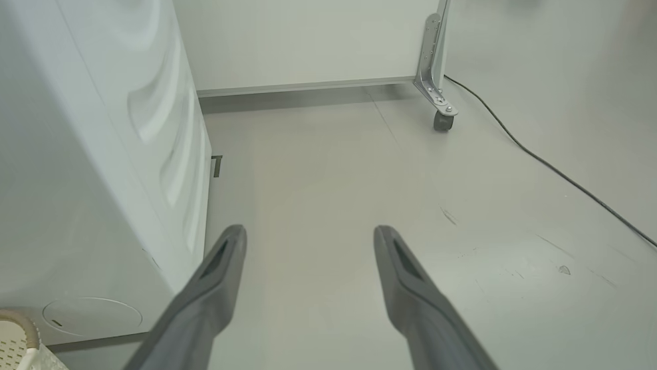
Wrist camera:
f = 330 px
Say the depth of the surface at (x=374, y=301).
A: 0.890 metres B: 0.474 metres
B: 0.474 metres
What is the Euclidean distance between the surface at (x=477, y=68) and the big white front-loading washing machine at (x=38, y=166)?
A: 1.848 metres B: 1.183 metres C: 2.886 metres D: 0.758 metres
B: 1.183 metres
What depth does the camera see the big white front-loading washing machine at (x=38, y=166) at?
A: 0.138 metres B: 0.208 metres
B: 0.208 metres
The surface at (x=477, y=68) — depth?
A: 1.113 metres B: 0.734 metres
A: 1.113 metres
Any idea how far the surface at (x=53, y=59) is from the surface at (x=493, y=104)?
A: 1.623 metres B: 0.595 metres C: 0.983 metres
C: 0.983 metres
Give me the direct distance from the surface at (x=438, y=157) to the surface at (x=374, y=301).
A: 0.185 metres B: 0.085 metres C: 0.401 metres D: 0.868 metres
C: 0.401 metres
